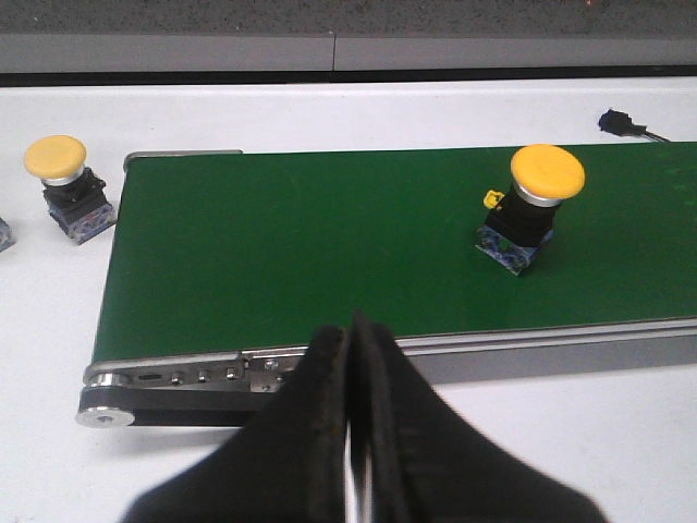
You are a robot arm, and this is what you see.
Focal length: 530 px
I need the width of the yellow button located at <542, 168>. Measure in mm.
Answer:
Something like 37 mm.
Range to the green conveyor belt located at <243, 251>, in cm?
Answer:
Approximately 32.6 cm.
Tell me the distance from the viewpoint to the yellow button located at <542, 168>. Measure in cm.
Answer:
Maybe 29.1 cm.
